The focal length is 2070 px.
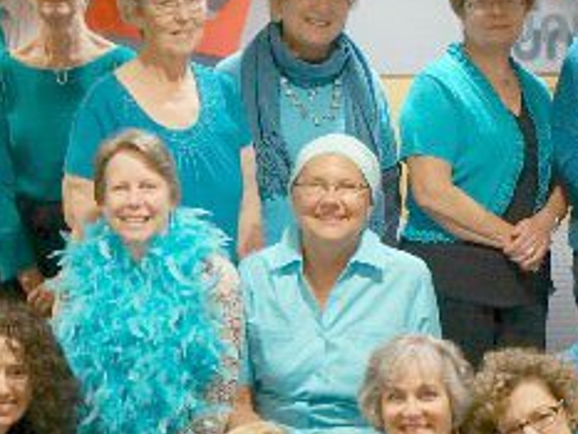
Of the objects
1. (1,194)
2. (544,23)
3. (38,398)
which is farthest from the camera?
(544,23)

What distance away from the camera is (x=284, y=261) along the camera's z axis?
4084 millimetres

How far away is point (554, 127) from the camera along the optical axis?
451cm

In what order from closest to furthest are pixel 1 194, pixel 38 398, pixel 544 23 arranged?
pixel 38 398
pixel 1 194
pixel 544 23

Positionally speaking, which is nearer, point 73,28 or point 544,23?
point 73,28

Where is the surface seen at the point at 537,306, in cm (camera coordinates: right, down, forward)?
(54, 19, 448)

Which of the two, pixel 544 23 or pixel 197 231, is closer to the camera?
pixel 197 231

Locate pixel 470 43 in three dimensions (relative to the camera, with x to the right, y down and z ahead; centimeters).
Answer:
(40, -38, 455)

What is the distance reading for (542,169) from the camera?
14.8 ft

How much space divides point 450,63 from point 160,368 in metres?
1.05

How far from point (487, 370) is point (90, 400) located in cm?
76

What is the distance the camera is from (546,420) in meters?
3.68

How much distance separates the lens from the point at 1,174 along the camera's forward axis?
178 inches

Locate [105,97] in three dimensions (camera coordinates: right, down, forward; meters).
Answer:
(-0.38, -0.24, 4.29)

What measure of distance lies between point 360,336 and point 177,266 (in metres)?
0.38

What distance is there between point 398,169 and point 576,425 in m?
1.00

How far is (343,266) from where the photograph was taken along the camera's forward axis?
4.10m

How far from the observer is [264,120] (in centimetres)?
441

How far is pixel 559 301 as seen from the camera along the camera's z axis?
4.82 m

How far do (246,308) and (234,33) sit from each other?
1636mm

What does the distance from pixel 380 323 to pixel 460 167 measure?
0.58 m

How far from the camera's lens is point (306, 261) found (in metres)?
4.12

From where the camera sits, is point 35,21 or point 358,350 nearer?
point 358,350
